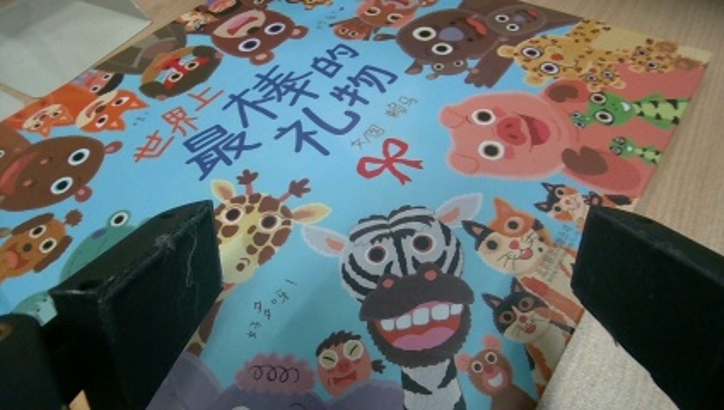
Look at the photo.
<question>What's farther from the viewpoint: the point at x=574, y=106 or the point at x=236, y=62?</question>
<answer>point at x=236, y=62</answer>
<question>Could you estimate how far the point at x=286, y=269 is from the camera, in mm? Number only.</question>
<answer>123</answer>
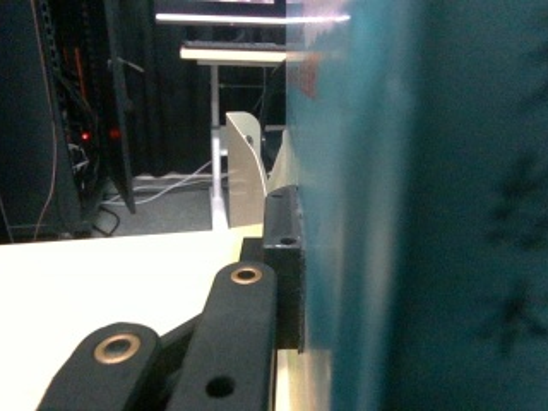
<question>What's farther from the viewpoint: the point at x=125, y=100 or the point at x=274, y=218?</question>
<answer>point at x=125, y=100</answer>
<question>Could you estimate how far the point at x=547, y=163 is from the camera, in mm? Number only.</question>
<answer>37</answer>
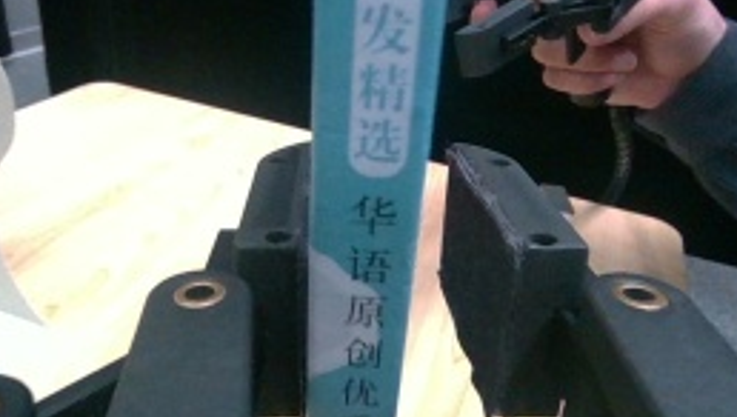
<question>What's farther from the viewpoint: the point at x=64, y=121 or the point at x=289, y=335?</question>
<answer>point at x=64, y=121</answer>
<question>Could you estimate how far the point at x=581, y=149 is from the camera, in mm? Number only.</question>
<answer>1081</answer>
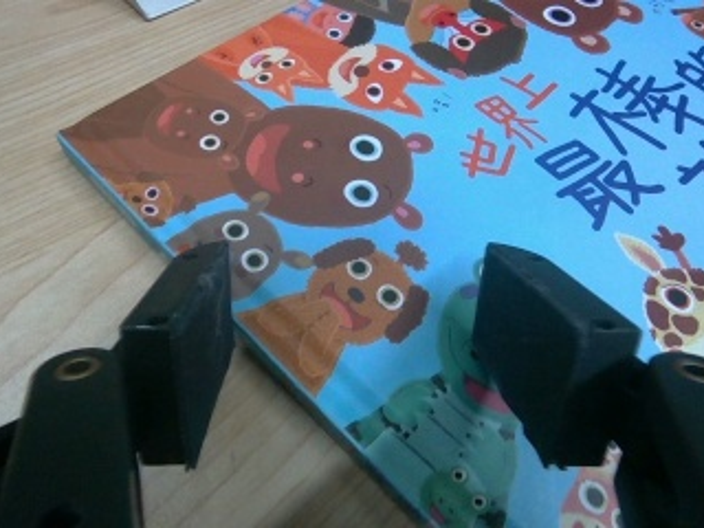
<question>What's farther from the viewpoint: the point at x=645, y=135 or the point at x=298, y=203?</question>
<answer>point at x=645, y=135</answer>
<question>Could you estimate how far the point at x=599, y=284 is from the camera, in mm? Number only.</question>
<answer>110</answer>
